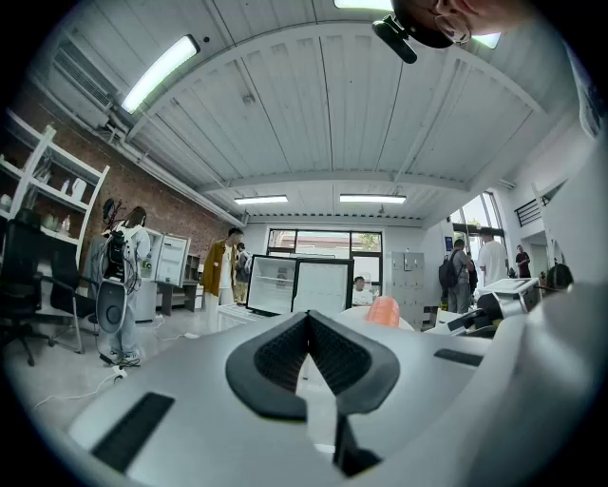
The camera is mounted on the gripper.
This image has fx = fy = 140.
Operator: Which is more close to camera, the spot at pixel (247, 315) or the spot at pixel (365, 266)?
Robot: the spot at pixel (247, 315)
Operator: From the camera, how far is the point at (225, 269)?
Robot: 193 cm
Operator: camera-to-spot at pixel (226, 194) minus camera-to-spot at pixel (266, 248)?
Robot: -110 cm
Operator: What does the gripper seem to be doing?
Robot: It seems to be held or moved around a busy workspace with its jaws not clearly gripping anything.
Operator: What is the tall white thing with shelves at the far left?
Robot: It is a shelving unit holding various small items.
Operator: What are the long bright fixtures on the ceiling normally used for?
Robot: They are used to light the room.
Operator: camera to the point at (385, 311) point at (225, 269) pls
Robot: 16 cm
